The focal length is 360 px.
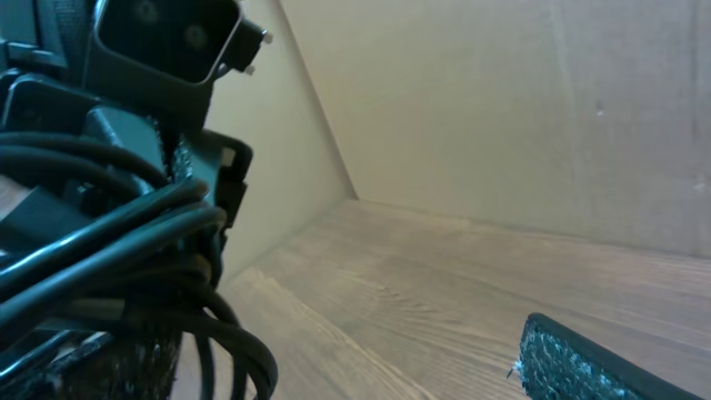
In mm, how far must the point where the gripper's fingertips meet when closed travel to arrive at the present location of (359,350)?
534

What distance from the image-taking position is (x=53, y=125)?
0.416 feet

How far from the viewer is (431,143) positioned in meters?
0.783

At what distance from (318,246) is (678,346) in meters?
0.740

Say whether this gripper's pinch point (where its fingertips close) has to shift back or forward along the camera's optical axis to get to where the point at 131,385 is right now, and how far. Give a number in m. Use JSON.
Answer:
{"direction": "back", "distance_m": 0.020}

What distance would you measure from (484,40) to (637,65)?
21.1 cm

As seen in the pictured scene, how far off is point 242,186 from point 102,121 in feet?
0.256

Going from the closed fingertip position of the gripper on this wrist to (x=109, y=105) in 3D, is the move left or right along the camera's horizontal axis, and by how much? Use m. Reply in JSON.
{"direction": "left", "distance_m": 0.091}

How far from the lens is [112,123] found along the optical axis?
0.125m

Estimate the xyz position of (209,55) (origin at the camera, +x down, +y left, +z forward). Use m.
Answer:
(-0.060, 0.060, 0.150)

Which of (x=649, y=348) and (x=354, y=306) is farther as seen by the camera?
(x=354, y=306)

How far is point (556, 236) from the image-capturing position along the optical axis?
2.115 feet

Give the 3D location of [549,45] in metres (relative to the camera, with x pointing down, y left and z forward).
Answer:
(-0.216, -0.277, 0.504)

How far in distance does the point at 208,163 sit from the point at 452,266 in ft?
2.017

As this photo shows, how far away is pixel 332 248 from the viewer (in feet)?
3.091

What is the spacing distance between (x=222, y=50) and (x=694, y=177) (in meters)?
0.573

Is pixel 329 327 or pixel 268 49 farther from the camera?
pixel 268 49

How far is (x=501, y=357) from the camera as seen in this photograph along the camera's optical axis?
0.474 m

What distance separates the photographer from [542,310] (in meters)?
0.515

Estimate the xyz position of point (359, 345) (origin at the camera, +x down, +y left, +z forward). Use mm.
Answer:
(243, -11, 594)

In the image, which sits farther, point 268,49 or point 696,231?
point 268,49

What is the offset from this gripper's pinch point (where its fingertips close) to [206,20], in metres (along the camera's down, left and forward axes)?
(-0.106, 0.058, 0.048)

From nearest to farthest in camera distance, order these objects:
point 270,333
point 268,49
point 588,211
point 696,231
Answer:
point 696,231 → point 588,211 → point 270,333 → point 268,49

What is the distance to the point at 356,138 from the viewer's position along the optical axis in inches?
39.40

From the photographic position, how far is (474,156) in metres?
0.708

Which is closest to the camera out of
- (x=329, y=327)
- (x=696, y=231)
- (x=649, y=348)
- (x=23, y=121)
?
(x=23, y=121)

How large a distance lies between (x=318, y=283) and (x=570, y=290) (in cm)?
49.4
